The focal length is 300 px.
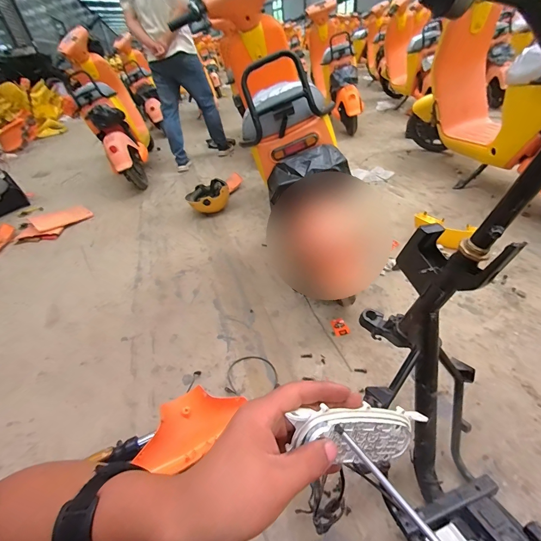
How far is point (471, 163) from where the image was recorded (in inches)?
82.87

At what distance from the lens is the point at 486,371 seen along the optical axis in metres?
0.91

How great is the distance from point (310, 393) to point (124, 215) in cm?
200.6

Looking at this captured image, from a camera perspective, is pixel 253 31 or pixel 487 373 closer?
pixel 487 373

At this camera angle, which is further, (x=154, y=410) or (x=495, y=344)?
(x=495, y=344)

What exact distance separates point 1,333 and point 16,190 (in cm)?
133.1

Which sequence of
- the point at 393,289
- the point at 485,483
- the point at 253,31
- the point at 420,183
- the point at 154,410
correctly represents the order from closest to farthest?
the point at 485,483, the point at 154,410, the point at 393,289, the point at 253,31, the point at 420,183

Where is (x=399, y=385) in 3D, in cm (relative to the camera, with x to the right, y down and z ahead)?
(25.5, 22.7, 60.2)

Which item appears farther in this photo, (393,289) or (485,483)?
(393,289)

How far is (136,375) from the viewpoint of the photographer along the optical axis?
0.99m

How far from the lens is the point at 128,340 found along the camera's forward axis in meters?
1.12

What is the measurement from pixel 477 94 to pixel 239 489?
2.43 metres

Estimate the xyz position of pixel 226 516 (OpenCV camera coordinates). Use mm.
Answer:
(-29, 158, 196)

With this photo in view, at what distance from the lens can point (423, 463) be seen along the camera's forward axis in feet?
2.15

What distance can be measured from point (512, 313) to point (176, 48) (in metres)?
2.53

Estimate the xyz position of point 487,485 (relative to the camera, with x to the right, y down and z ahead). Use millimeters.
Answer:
(459, 456, 645)

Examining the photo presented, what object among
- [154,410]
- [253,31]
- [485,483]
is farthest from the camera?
[253,31]

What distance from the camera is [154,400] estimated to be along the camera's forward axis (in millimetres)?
911

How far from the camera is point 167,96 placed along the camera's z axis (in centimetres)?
231.4

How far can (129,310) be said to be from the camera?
1236mm

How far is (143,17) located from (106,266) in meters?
1.73

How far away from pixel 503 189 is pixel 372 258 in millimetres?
1039

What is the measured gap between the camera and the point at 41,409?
936 mm
